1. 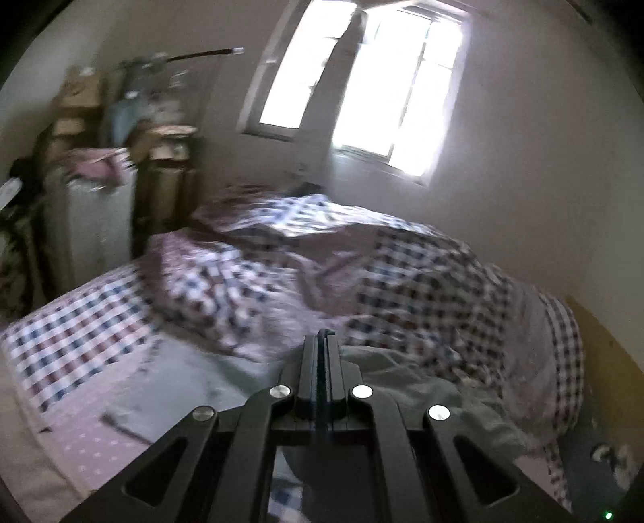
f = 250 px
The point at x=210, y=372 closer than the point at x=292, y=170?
Yes.
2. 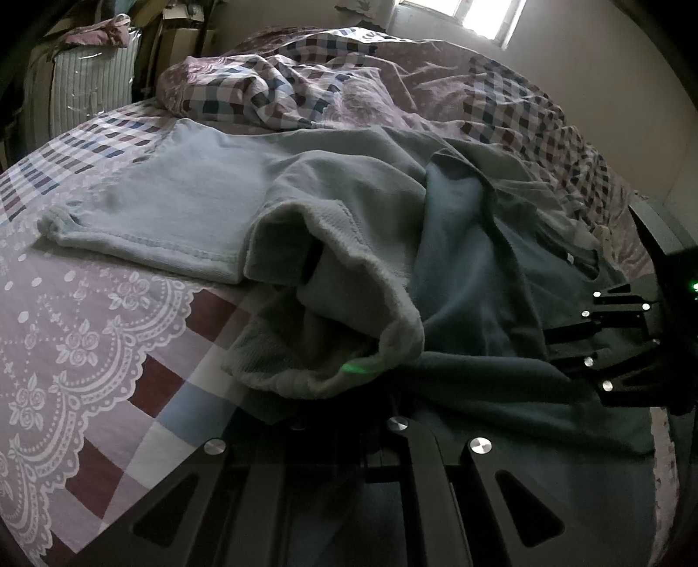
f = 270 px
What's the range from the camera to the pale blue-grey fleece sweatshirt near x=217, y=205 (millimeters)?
The pale blue-grey fleece sweatshirt near x=217, y=205 sits about 174 mm away.
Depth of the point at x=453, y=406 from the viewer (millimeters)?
Depth: 116 mm.
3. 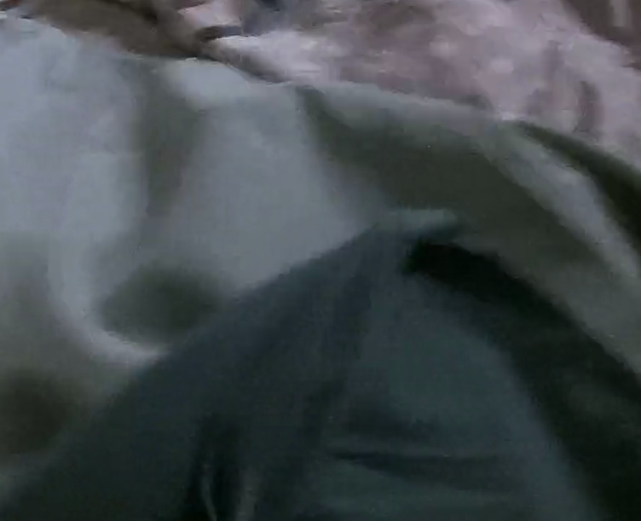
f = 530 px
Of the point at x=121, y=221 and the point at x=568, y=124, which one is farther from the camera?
That would be the point at x=568, y=124.
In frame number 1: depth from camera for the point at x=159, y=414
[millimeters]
Close to 314 mm.
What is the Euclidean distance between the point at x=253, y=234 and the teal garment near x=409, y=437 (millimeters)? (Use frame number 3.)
They're about 68 mm apart.
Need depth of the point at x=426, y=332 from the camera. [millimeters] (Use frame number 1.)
Close to 616 mm.
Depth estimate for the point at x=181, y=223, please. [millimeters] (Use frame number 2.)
Around 149 mm.
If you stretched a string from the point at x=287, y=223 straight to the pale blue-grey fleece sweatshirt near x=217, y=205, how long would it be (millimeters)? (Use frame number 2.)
Close to 119 mm.
